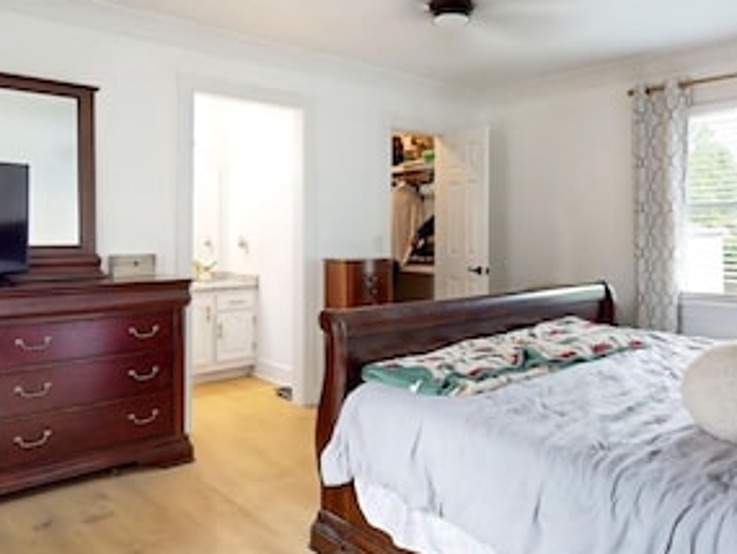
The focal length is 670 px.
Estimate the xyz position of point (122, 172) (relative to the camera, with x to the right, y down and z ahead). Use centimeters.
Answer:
(-135, -60, 380)

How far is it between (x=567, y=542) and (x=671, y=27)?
3.11 m

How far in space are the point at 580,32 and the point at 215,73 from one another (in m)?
2.22

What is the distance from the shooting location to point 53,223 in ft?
11.8

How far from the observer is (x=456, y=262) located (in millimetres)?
5359

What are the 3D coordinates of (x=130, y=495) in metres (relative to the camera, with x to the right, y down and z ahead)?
(-1.08, 1.00, 3.30)

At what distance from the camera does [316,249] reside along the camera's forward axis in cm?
462

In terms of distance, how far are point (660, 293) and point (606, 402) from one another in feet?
7.55

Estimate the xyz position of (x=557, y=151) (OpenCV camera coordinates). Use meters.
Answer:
(1.48, -0.98, 4.97)

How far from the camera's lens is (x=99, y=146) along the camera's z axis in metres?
3.72

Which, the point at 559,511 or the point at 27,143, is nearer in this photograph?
the point at 559,511

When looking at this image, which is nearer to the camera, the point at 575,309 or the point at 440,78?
the point at 575,309

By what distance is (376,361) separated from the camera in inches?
105

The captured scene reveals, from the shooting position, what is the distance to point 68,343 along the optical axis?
3325 millimetres

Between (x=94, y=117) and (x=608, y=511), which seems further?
(x=94, y=117)

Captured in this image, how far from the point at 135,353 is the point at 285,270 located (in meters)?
1.69

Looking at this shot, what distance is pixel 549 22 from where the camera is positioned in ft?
11.8

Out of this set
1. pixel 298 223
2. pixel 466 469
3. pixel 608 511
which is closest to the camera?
pixel 608 511

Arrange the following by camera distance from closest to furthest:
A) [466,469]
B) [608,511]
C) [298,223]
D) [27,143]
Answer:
[608,511]
[466,469]
[27,143]
[298,223]

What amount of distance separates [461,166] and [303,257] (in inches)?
61.4

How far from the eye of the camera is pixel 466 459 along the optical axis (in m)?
2.03

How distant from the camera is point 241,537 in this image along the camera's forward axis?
9.32ft

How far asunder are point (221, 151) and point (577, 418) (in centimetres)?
448
